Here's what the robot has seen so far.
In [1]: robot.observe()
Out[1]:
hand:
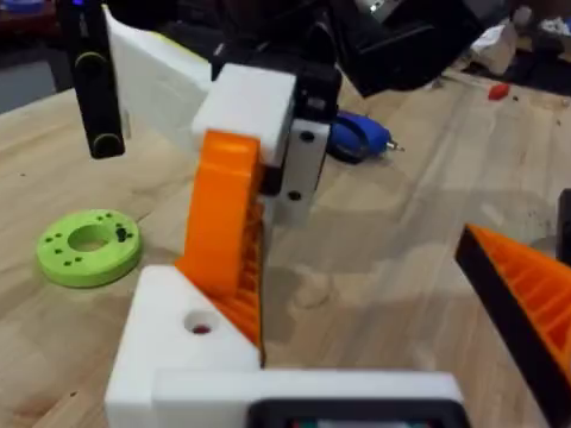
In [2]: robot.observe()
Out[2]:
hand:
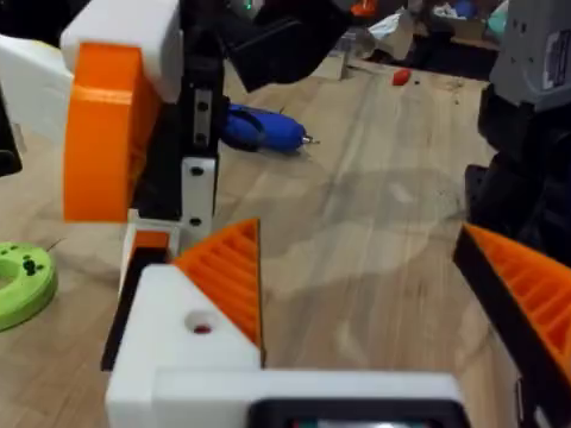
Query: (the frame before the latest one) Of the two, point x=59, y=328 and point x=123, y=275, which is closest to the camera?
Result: Point x=59, y=328
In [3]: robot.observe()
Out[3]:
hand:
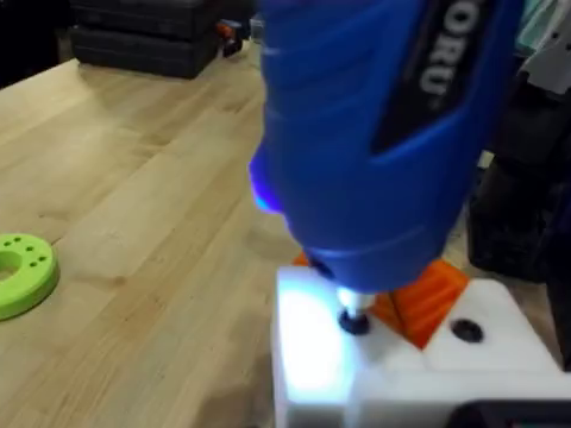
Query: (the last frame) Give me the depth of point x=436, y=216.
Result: 4.6 inches
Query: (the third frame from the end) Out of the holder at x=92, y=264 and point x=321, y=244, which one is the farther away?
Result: Point x=321, y=244
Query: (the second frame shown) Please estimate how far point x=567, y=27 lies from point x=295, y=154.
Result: 12.6 inches
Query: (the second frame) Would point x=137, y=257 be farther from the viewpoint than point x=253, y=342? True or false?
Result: True
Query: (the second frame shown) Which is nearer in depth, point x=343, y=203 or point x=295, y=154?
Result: Point x=343, y=203
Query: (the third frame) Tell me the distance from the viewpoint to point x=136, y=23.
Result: 28.7 inches
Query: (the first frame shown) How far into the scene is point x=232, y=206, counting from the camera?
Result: 5.0 inches
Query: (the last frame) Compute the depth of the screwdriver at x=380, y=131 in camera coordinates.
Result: 4.0 inches
